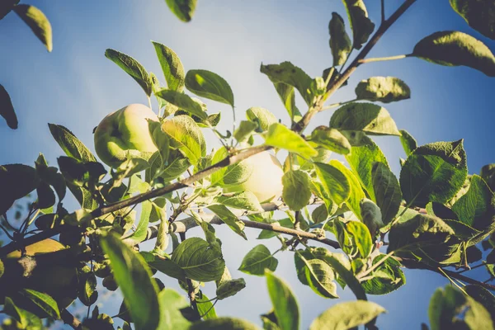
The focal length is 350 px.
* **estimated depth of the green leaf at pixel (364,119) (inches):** 16
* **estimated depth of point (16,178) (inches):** 18
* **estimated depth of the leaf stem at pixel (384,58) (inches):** 15
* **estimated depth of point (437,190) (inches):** 21
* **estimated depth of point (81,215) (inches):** 15
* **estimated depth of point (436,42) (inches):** 15
